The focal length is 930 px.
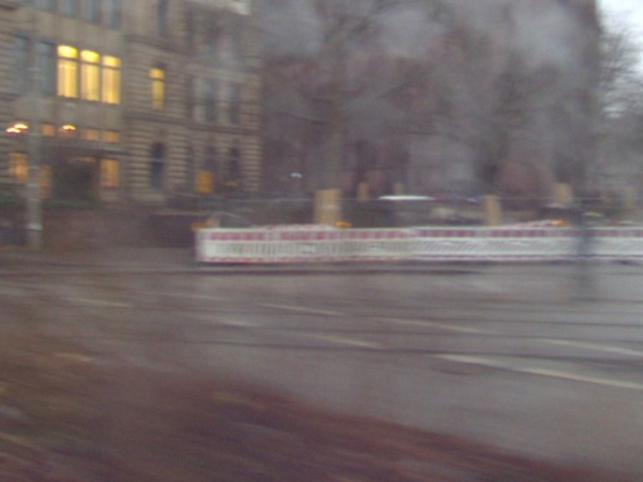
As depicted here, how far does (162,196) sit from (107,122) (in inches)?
236

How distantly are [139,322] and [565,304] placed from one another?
18.1 metres

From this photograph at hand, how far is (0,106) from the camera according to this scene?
46.0 metres

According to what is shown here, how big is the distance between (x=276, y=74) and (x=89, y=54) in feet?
63.6

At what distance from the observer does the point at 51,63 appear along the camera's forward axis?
5018 centimetres

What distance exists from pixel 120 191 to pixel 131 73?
681 centimetres

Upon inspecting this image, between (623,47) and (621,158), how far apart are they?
2950cm

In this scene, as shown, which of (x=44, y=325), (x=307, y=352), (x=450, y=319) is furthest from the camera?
(x=307, y=352)

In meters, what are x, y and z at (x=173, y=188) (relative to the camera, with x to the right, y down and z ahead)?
(-9.28, -3.26, 58.69)

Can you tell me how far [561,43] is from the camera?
50393 millimetres

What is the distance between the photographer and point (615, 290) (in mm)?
28092

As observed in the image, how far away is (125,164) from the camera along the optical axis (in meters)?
55.3

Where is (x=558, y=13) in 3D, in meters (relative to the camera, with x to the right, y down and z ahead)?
(11.64, -10.83, 44.94)

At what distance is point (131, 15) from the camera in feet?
181

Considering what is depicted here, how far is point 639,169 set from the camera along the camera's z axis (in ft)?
248

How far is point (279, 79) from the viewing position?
40625mm

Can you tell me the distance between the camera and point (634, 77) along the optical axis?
1892 inches

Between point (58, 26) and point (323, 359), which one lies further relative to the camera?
point (58, 26)

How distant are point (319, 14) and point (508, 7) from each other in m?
8.65

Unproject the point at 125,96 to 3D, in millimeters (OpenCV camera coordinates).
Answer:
(-11599, -8329, 55147)

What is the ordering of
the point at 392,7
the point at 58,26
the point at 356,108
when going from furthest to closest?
1. the point at 58,26
2. the point at 356,108
3. the point at 392,7

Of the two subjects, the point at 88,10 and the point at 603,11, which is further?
the point at 88,10
